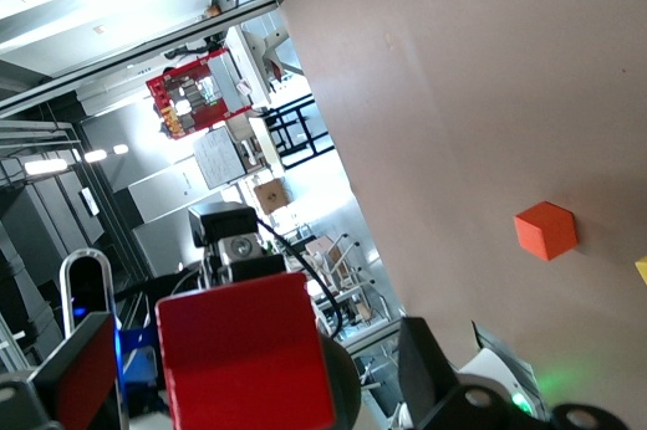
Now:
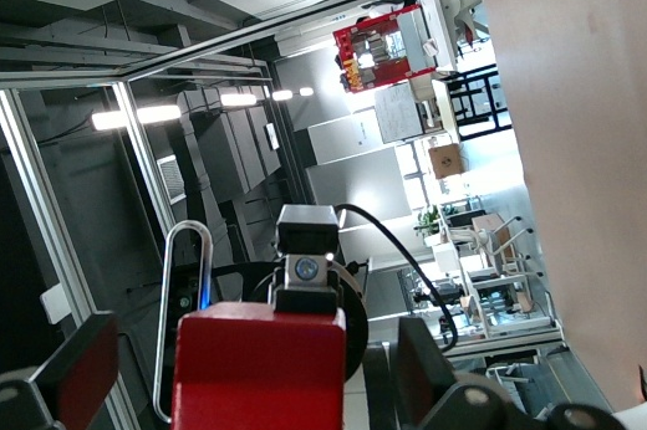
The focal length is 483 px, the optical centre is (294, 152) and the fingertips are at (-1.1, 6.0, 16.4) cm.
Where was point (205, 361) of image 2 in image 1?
[189, 340]
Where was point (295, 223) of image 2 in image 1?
[215, 213]
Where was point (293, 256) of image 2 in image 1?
[226, 239]
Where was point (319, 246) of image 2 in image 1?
[244, 228]
